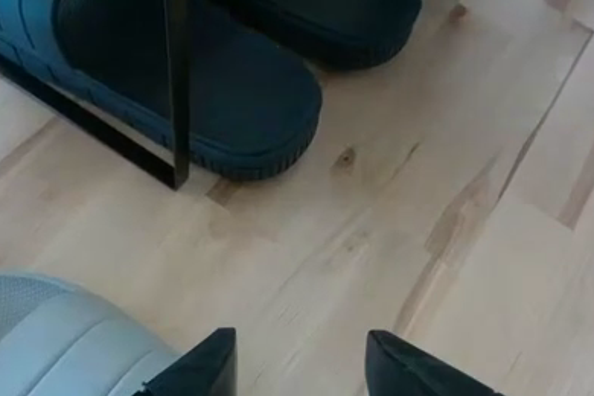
Q1. If you push the black slide located at (79, 32) sideways from its right side, as seen from the camera, does it move away from the gripper or toward the gripper?
A1. away from the gripper

Q2. Is the right half of the image free of the black slide located at (79, 32)?
A2. yes

